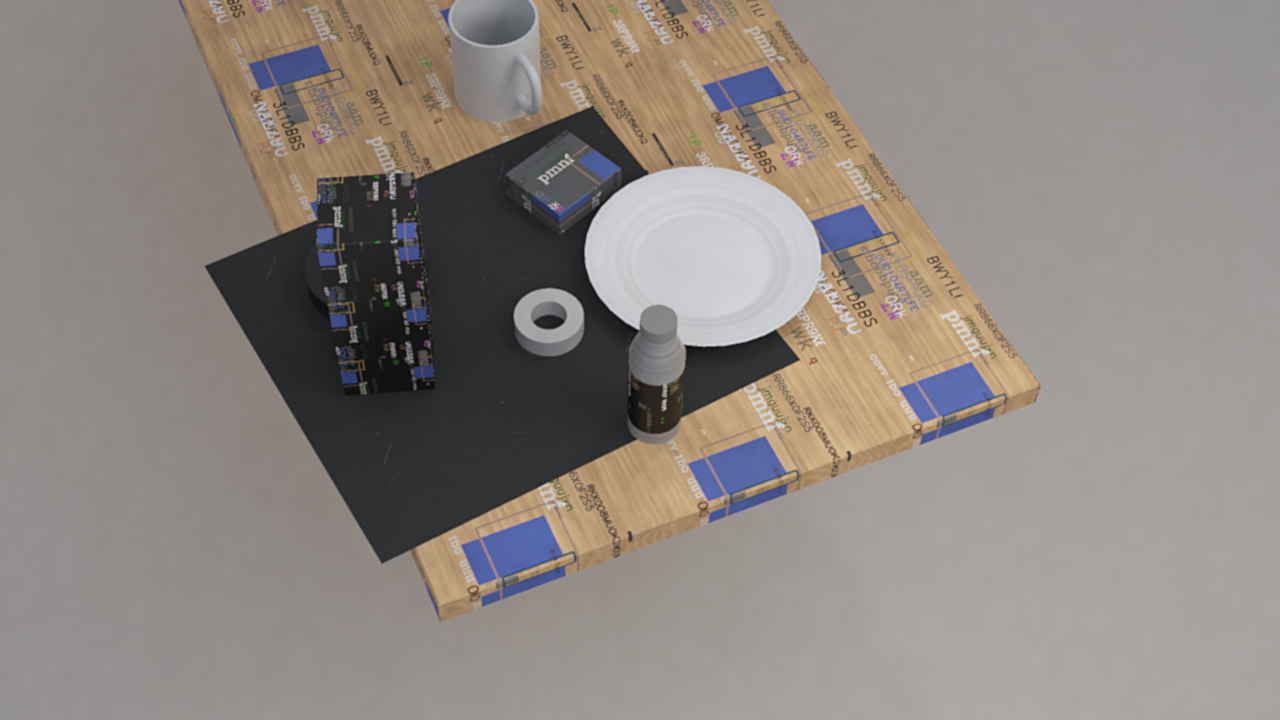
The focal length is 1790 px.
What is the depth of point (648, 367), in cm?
143.1
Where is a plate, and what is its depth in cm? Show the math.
Position in the image: (704, 253)
Edge pixels: (585, 256), (820, 256)
Size in pixels = 820 − 585 = 235 px
True size ≈ 21.2 cm
Distance = focal length × true size ÷ size in pixels = 1790 × 21.2 ÷ 235 = 161.5 cm
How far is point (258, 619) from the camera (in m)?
2.111
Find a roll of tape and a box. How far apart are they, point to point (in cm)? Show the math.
Roll of tape: pixel (552, 337), depth ≈ 155.4 cm
Box: pixel (376, 282), depth ≈ 142.0 cm
Offset across the image ≈ 13.9 cm
Depth offset = 155.4 − 142.0 = 13.4 cm
Distance = √(offset across the image² + depth offset²) = √(13.9² + 13.4²) = 19.3 cm
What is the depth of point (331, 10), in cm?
182.9
